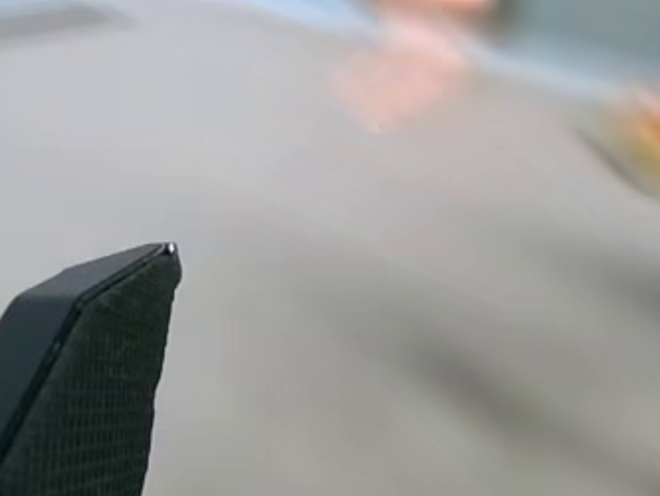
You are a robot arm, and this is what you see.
what is distance of the spot at (117, 385) to the camera
Tell me briefly.
Estimated at 83 mm.
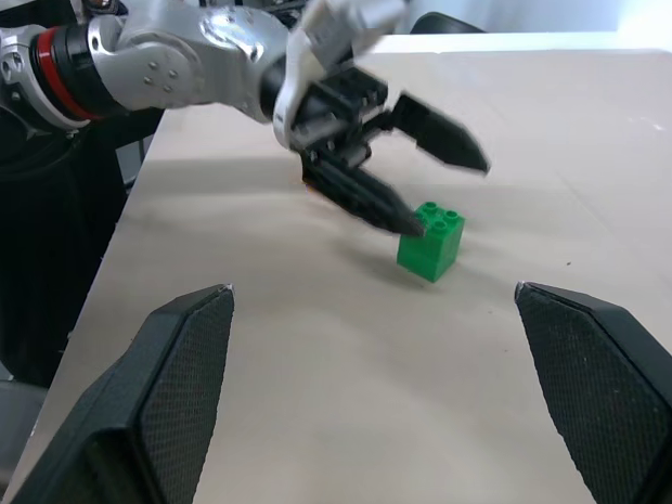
what is distance of the spot at (409, 336) to the camera
Tell me briefly.
Estimated at 240 mm.
